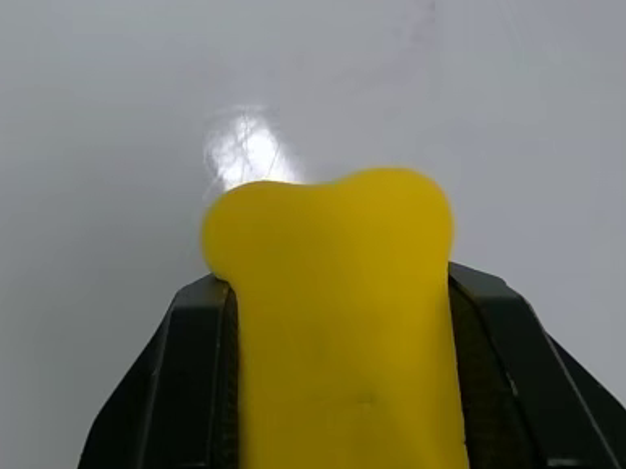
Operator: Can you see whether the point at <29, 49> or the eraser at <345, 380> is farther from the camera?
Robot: the point at <29, 49>
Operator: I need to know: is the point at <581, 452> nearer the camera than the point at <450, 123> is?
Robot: yes
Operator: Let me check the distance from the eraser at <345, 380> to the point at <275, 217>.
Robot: approximately 1.0 inches
